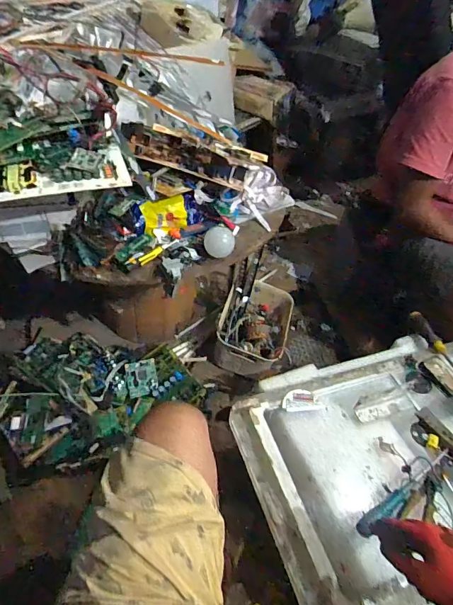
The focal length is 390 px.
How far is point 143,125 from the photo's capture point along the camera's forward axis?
0.944 meters

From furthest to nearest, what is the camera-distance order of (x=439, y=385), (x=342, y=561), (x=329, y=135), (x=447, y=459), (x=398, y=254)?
(x=329, y=135) > (x=398, y=254) > (x=439, y=385) > (x=447, y=459) > (x=342, y=561)

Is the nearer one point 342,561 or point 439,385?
point 342,561

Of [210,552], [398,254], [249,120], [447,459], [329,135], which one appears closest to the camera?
[210,552]

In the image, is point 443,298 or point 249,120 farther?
point 249,120

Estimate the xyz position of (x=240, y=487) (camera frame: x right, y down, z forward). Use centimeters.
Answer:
(3.4, 45.1, 96.3)

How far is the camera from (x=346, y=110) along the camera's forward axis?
76.49 inches

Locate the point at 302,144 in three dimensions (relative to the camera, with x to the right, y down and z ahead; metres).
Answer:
(0.403, -0.838, 2.093)

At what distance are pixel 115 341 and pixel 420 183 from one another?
1.000 m

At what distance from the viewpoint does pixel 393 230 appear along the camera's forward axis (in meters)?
1.266

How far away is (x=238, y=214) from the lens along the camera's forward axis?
93.6 centimetres

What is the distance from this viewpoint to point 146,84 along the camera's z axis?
86.1 centimetres

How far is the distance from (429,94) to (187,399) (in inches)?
39.42

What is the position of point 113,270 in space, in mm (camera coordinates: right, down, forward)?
(-223, -64, 779)

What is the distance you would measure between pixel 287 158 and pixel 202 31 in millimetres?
684

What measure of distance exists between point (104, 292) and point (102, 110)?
2.284ft

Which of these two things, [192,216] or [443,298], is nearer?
[192,216]

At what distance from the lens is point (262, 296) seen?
135.3cm

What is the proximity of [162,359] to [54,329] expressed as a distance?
0.391 m

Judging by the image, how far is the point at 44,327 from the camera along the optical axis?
49.13 inches

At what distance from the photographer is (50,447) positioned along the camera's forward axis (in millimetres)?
958

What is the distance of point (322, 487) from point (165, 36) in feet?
5.245

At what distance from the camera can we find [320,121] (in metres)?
2.022
